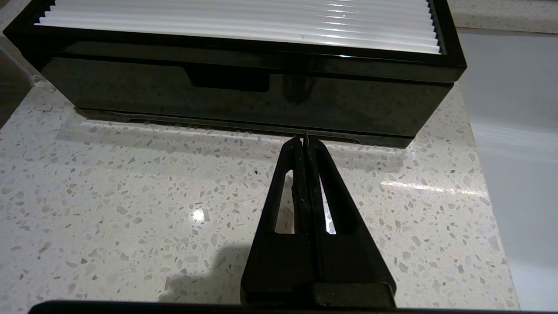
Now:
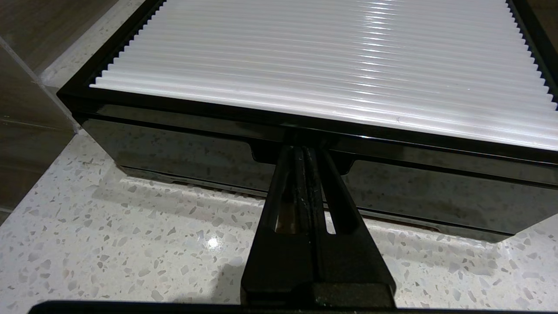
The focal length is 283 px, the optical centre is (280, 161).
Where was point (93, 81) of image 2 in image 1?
[37, 20]
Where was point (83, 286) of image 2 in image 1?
[56, 208]
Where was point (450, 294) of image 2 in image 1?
[364, 188]
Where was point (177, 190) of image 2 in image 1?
[134, 127]
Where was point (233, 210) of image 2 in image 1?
[185, 140]
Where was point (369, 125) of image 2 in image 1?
[280, 42]
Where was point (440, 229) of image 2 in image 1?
[359, 140]
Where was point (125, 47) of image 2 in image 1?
out of view
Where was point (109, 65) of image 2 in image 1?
[51, 7]
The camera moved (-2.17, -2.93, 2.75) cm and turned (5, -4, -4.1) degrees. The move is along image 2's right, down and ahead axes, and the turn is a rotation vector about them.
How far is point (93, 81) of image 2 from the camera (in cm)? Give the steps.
Same point in image 1: (37, 20)
Lens distortion: small
With the camera's turn undone = (37, 20) rotated by (-5, 4, 4.1) degrees = (87, 41)
Parallax in y = 41 - 81 = -40 px
Pixels from centre = 41 - 161 = -120 px
Depth = (focal length · move down - pixels from centre · move ahead) / parallax = (283 · (-2.93) - (-120) · 2.75) / (-40) = (-829.19 - (-330)) / (-40) = -499.19 / (-40) = 12.5 cm
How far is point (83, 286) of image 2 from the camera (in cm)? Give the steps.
Same point in image 1: (56, 208)
Lens distortion: small
With the camera's turn undone = (56, 208) rotated by (-5, 4, 4.1) degrees = (80, 216)
Parallax in y = 216 - 286 = -70 px
Pixels from centre = 216 - 161 = 55 px
Depth = (focal length · move down - pixels from centre · move ahead) / parallax = (283 · (-2.93) - 55 · 2.75) / (-70) = (-829.19 - 151.25) / (-70) = -980.44 / (-70) = 14.0 cm
